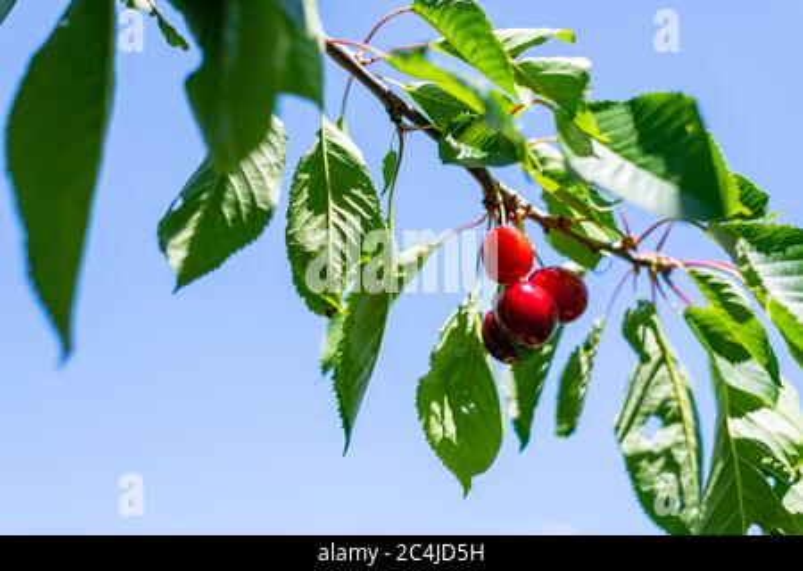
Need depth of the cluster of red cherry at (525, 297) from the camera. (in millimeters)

About 566 mm

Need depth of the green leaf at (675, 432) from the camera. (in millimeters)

About 638 mm

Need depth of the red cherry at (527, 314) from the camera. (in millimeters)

About 560 mm

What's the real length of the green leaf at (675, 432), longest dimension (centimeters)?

About 9.0 cm

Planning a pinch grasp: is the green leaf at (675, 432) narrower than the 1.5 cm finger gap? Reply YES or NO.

NO

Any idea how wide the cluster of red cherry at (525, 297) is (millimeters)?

About 42 mm

